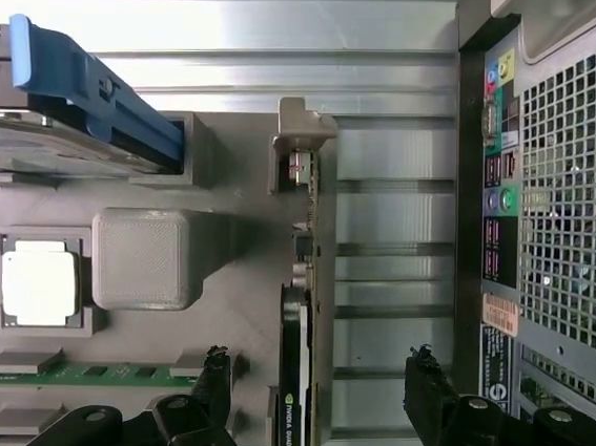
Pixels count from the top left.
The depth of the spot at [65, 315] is 23.7 centimeters.
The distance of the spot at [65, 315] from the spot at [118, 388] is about 5.3 centimeters.
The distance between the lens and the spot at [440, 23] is 25.6 centimeters.
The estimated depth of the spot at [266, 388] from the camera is 25.4 centimeters.
